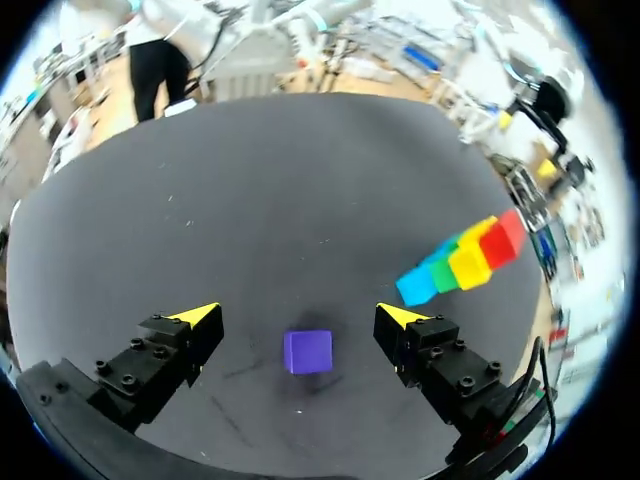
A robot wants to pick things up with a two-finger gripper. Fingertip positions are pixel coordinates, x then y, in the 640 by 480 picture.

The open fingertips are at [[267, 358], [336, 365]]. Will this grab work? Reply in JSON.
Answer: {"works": true}

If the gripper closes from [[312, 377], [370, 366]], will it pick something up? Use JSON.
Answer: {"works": false, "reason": "finger_hits_object"}

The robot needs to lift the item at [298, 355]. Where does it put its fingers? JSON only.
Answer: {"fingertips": [[271, 349], [335, 347]]}

